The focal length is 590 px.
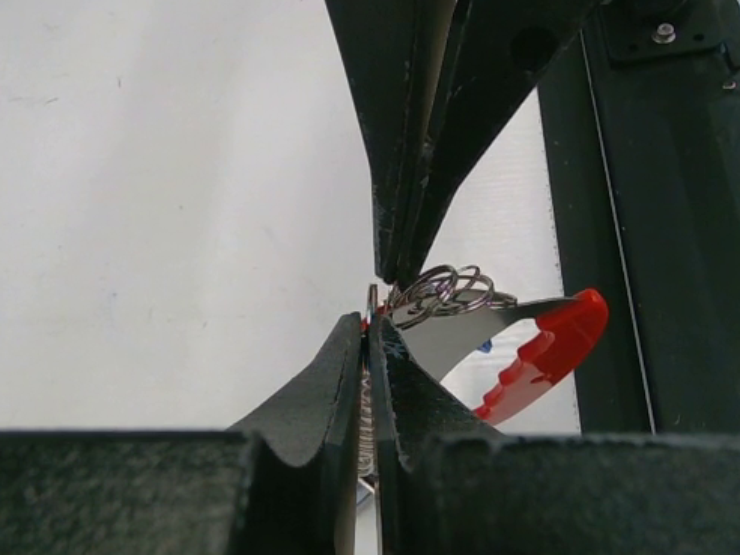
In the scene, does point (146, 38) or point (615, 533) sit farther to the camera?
point (146, 38)

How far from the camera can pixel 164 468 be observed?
3.3 cm

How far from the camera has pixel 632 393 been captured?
1.014 feet

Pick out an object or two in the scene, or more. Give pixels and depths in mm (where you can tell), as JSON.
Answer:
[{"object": "keyring", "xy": [451, 291]}, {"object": "red clip", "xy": [549, 349], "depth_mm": 203}, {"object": "key", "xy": [369, 409]}]

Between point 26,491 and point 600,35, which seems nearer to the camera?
point 26,491

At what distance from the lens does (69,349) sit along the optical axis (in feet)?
1.308

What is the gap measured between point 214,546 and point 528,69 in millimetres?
93

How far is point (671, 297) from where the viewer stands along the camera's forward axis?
32.0 cm

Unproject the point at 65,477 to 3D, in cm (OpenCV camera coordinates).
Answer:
(-1.7, 1.1, 3.3)

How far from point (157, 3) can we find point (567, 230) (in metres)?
0.430

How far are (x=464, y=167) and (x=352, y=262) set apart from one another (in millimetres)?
256

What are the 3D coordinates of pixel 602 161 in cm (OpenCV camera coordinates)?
(14.7, -7.3, 37.0)

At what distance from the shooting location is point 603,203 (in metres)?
0.358

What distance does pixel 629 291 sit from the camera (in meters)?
0.331

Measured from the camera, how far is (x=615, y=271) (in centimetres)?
33.9

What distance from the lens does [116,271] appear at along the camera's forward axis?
0.418 metres

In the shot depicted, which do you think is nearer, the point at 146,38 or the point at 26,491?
the point at 26,491

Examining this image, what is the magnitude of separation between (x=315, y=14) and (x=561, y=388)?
0.355 metres
